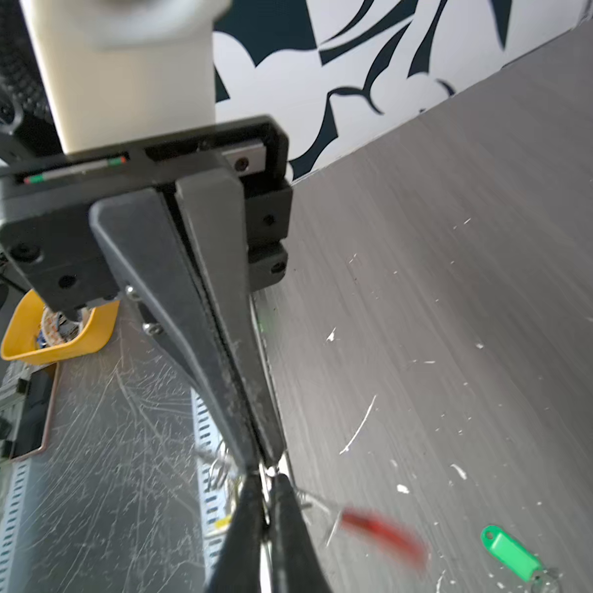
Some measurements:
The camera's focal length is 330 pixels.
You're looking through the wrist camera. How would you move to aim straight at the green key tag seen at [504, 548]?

220 mm to the right / 239 mm down

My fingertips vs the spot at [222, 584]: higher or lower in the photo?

higher

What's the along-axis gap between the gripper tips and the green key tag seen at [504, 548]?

111 mm

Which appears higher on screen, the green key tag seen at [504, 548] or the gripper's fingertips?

the gripper's fingertips

